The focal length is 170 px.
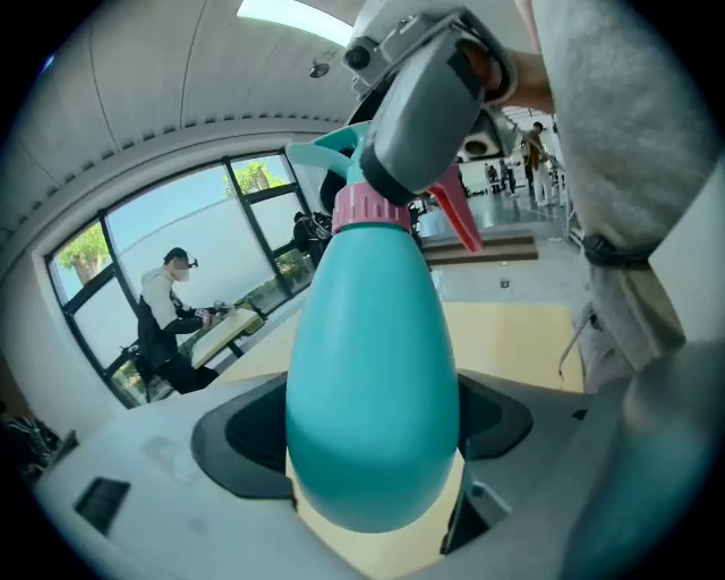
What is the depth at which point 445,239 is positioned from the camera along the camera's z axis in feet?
8.258

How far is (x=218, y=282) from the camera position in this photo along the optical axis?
1813mm

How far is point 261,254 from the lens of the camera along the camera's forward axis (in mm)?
2231

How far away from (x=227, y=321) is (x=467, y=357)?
1.933 metres

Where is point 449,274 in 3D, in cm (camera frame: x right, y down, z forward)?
(109.0, -19.1, 210.9)

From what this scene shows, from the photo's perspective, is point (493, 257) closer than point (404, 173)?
No

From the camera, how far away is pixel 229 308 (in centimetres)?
149.1

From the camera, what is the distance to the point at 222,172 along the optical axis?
1692 mm

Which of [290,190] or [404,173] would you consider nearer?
[404,173]

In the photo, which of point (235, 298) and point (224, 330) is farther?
point (235, 298)

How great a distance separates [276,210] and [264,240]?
1.764ft

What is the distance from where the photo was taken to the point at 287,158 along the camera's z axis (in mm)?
2288

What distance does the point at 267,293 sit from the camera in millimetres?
2329

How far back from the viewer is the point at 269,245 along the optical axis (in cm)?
229.0

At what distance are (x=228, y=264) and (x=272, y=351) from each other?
2.067 m

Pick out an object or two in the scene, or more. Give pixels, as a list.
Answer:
- teal spray bottle (370, 373)

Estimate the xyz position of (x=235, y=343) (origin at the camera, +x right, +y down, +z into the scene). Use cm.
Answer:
(-118.4, 49.5, 128.9)

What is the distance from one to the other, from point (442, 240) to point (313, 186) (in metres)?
2.219
